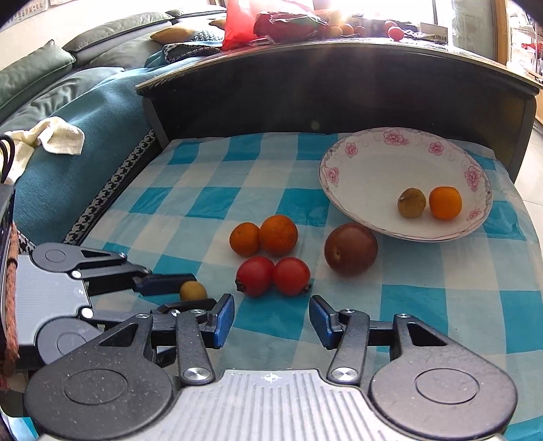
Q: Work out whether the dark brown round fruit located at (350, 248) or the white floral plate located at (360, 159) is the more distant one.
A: The white floral plate is further away.
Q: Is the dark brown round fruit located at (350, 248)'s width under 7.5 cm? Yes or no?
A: yes
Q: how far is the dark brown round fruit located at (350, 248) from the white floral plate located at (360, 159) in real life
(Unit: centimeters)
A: Around 14 cm, point to point.
